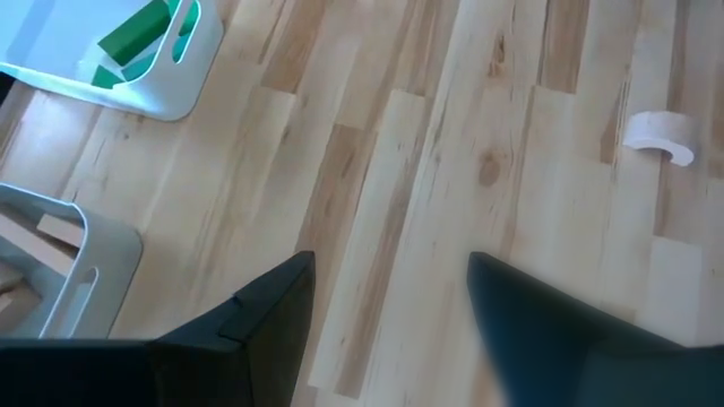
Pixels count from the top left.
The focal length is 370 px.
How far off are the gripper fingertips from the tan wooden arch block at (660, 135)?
34.0 cm

